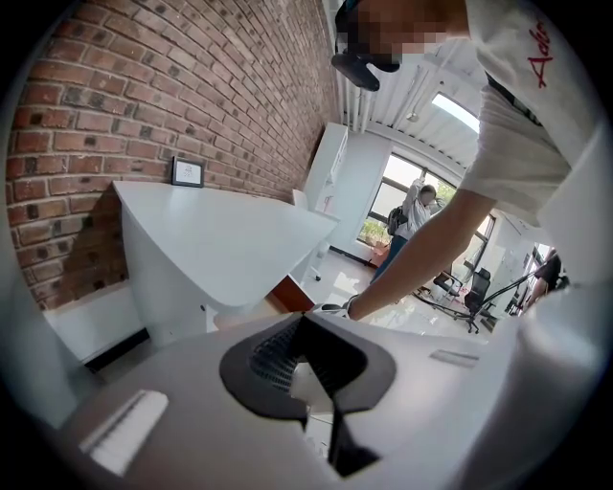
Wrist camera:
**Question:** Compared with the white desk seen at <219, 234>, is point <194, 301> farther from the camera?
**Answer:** nope

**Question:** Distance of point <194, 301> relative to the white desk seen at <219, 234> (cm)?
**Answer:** roughly 11.0 cm

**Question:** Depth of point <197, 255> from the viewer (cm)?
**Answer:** roughly 14.5 cm

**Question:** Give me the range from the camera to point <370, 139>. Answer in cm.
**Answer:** roughly 251.8 cm

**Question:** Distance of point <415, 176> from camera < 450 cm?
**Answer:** yep

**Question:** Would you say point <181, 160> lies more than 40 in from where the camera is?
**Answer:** nope

